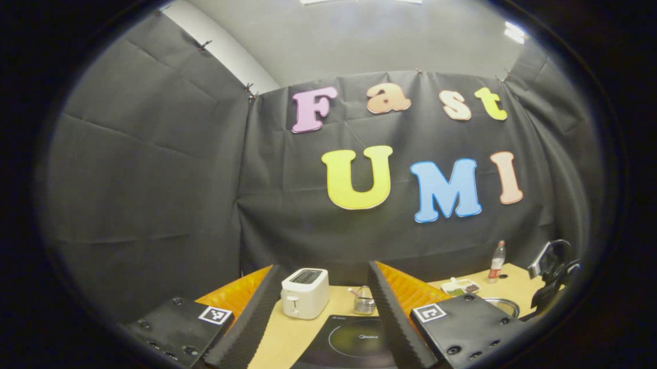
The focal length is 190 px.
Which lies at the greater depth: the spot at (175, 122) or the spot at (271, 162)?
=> spot at (271, 162)
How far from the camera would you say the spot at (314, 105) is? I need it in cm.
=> 106.3
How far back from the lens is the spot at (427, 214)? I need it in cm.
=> 78.5
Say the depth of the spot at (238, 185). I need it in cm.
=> 104.1
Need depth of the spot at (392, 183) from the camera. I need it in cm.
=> 85.7
